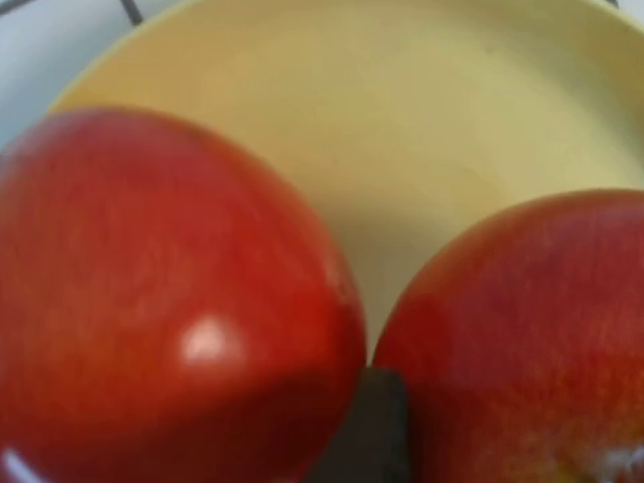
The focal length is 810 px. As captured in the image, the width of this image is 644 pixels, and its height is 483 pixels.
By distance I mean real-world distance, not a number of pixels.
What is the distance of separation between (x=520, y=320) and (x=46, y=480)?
65 millimetres

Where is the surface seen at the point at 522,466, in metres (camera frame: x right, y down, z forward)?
(0.023, 0.025, 0.090)

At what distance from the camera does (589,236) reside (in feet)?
0.327

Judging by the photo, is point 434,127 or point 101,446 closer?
point 101,446

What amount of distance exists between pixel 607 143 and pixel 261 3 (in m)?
0.083

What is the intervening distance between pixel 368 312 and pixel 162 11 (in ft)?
0.270

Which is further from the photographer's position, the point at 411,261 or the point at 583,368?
the point at 411,261

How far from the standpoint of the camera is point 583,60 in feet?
0.576

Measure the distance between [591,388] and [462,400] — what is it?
15 millimetres

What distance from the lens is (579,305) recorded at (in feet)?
0.308

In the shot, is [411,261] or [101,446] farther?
[411,261]

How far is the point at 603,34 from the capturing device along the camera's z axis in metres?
0.168

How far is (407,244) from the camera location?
7.44 inches

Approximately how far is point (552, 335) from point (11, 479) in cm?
7.2

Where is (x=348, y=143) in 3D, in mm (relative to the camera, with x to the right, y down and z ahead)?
(6, -22, 184)

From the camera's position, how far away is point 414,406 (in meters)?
0.102

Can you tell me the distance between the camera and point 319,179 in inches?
7.32

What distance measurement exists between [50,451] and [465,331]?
0.184 feet

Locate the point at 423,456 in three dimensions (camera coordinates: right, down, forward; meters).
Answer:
(0.012, 0.026, 0.098)

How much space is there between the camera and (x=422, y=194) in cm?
18.7

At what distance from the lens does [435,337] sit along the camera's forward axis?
0.103 m
